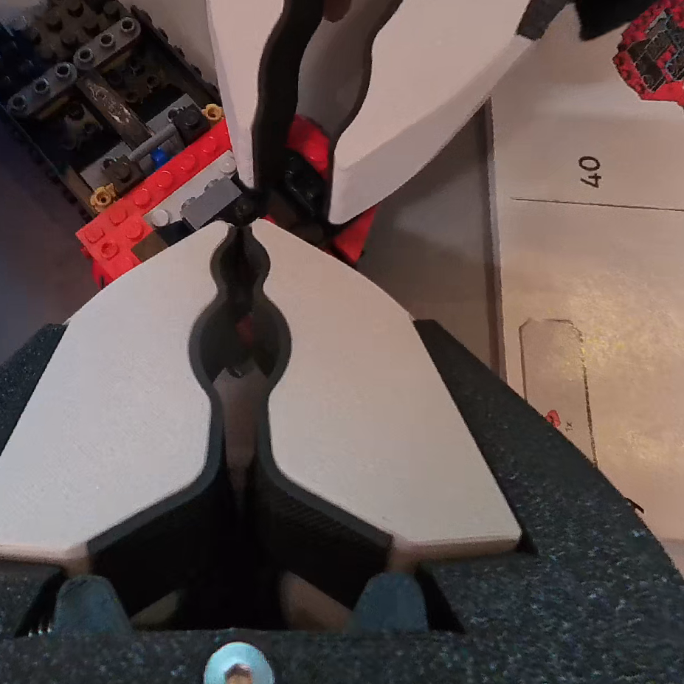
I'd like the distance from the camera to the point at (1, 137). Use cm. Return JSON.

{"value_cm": 16.2}

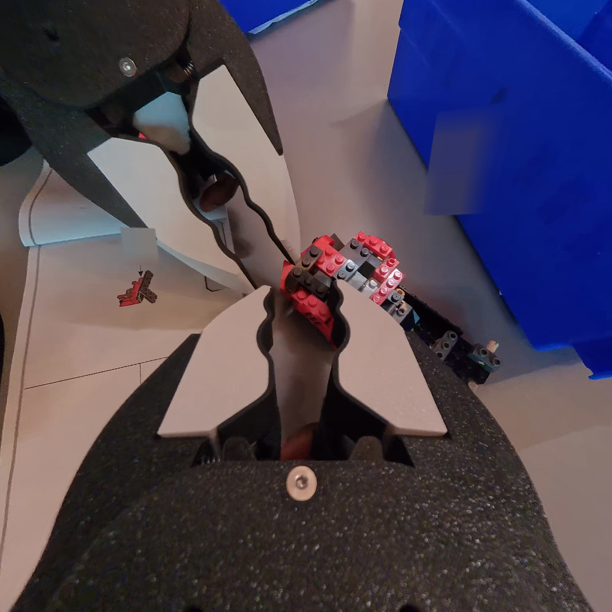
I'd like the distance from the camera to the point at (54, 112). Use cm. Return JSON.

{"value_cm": 9.9}

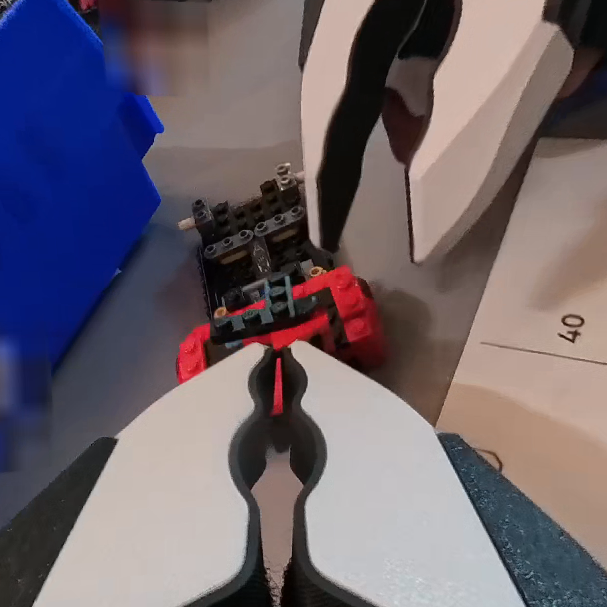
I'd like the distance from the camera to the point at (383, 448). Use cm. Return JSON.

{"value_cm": 9.0}

